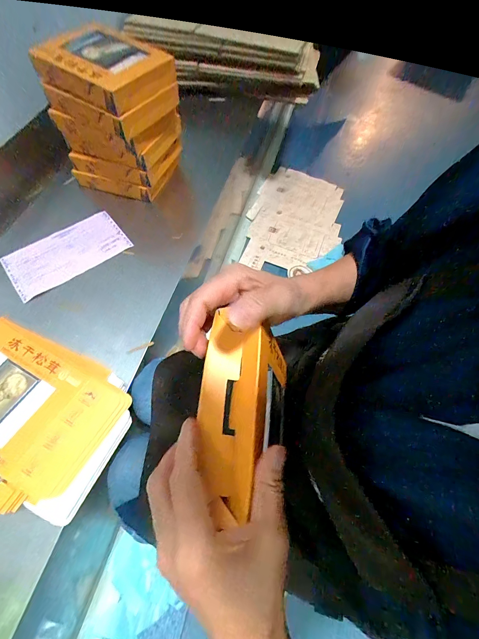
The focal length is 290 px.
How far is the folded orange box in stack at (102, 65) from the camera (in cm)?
53.8
